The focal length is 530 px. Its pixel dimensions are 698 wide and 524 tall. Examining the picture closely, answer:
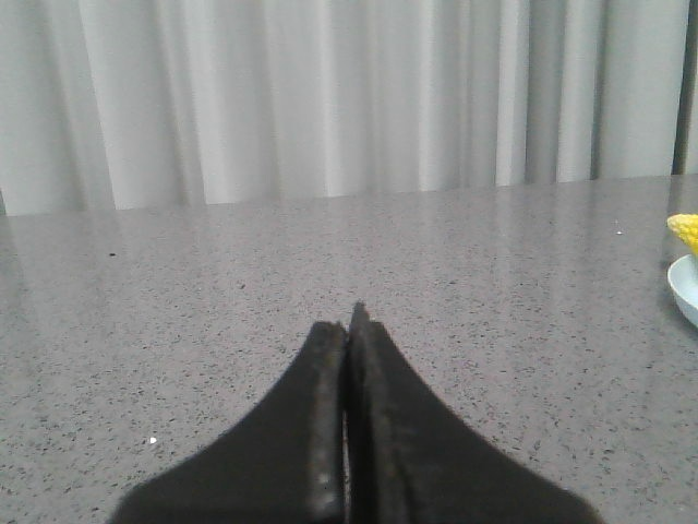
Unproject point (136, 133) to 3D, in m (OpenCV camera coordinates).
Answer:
(-0.293, -0.143, 0.741)

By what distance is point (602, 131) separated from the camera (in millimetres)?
772

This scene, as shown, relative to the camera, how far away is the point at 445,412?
0.268 feet

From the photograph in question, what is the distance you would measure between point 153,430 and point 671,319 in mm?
324

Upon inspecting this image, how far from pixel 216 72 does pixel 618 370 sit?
0.593 meters

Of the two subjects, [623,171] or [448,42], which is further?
[623,171]

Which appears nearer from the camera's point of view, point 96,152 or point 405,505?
point 405,505

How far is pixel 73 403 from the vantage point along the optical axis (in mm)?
305

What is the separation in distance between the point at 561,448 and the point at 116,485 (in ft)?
0.663

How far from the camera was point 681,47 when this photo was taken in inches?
28.27

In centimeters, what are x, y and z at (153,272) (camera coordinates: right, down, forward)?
(-18.5, 3.3, 50.5)

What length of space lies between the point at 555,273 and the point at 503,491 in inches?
16.10

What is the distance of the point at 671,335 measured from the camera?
0.334 meters

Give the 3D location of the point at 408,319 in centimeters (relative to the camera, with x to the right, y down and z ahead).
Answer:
(4.1, 5.8, 37.8)

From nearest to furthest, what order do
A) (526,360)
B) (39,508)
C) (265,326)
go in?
1. (39,508)
2. (526,360)
3. (265,326)

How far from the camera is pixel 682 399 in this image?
27.4 cm

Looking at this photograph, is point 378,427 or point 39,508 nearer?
point 378,427

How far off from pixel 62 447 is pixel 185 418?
0.059 meters

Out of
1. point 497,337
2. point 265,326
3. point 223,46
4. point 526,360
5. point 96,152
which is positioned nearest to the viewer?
point 526,360

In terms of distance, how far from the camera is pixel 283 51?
71.8 cm

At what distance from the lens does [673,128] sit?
745 millimetres

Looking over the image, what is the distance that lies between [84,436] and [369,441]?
249 millimetres

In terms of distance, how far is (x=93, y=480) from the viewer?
0.245m
